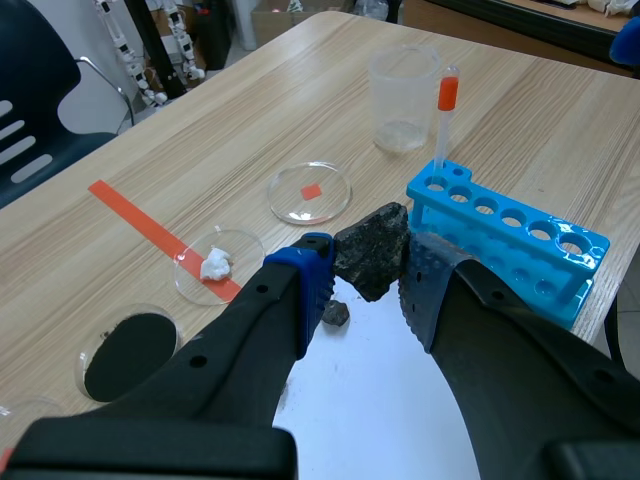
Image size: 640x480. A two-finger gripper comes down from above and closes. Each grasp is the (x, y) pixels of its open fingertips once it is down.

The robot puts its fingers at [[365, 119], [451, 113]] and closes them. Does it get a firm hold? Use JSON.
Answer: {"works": false, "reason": "misses"}

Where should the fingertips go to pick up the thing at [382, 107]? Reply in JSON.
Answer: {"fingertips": [[363, 87], [443, 86]]}

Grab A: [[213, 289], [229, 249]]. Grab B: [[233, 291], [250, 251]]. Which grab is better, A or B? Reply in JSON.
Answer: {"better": "A", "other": "misses"}

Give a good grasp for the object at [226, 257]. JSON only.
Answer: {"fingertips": [[190, 283], [242, 256]]}

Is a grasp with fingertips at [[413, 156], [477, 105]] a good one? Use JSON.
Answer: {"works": false, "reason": "off_balance"}

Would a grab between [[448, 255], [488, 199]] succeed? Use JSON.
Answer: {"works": true}

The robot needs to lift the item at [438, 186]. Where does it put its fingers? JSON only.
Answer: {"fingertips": [[428, 111], [457, 120]]}

